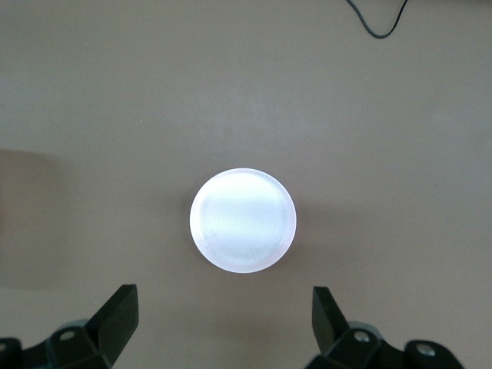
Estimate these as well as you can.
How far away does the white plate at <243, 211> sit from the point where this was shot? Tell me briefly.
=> The white plate at <243, 211> is at a depth of 52 centimeters.
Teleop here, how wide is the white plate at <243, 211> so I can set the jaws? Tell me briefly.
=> The white plate at <243, 211> is roughly 18 centimeters across.
